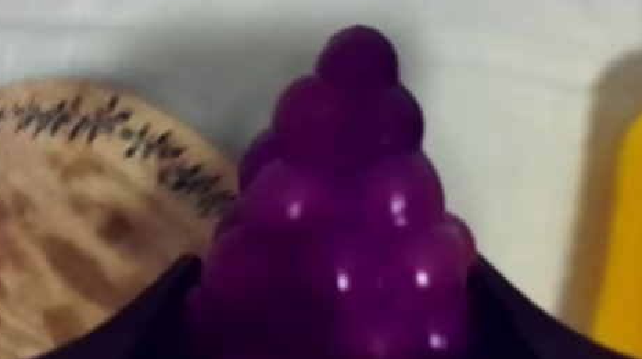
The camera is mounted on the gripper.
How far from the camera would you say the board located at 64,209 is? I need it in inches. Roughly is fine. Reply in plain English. I'd say 11 inches.
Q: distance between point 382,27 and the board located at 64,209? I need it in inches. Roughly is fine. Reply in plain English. That's roughly 8 inches.
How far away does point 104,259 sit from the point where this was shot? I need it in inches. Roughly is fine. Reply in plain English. It's about 11 inches away.
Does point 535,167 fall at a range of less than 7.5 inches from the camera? No
